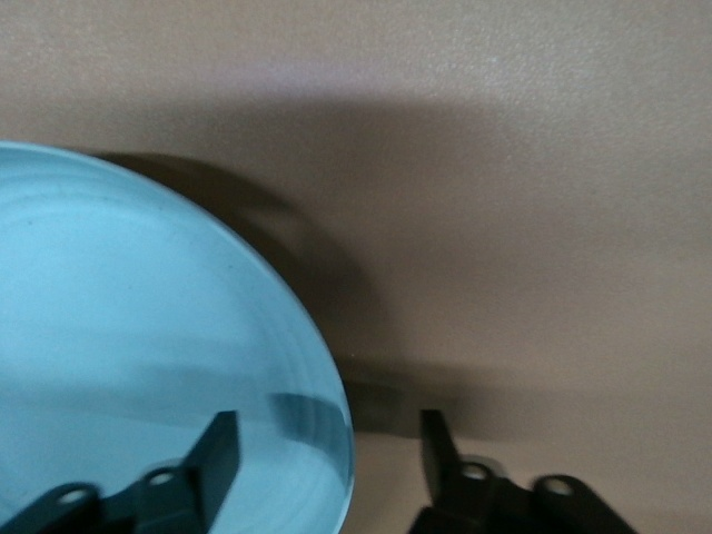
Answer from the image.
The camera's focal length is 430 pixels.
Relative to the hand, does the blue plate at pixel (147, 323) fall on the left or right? Left
